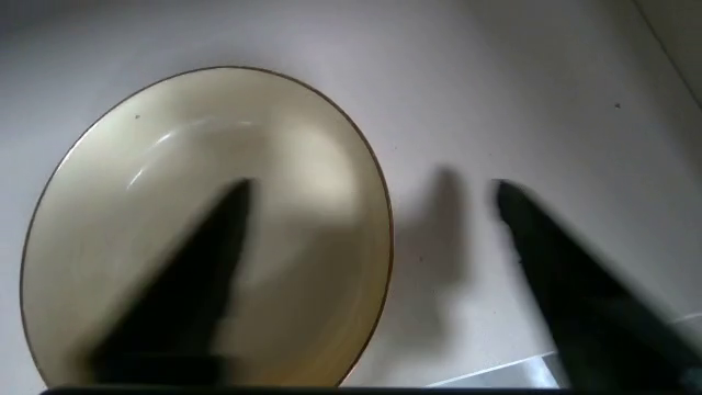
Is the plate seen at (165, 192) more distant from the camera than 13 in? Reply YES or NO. NO
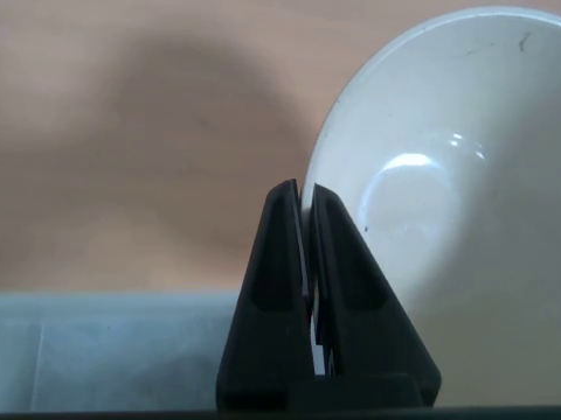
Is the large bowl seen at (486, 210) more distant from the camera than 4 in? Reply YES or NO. YES
